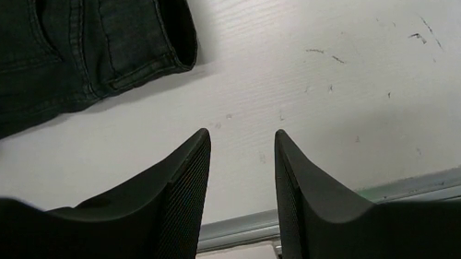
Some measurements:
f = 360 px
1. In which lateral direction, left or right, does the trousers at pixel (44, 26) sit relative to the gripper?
Left.
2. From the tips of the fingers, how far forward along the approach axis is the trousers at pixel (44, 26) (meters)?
0.149 metres.
